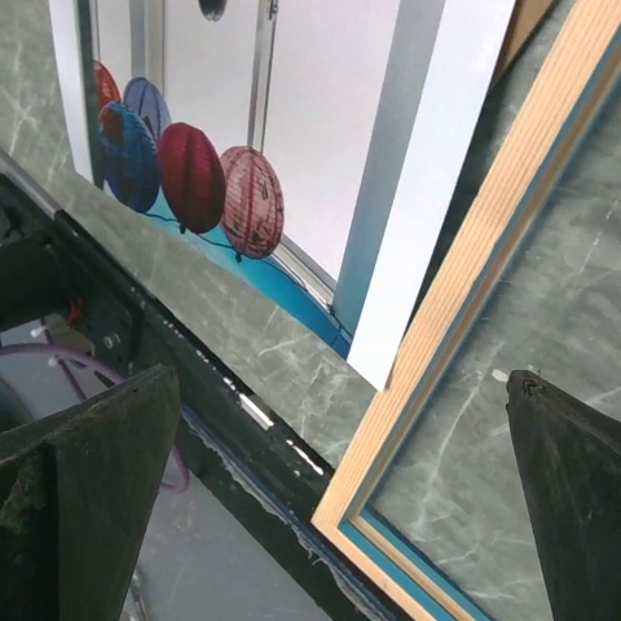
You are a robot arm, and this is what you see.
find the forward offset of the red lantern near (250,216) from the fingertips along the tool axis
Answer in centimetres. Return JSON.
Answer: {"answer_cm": 15.1}
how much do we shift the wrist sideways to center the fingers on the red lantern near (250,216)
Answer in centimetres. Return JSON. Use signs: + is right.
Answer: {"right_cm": -5.5}
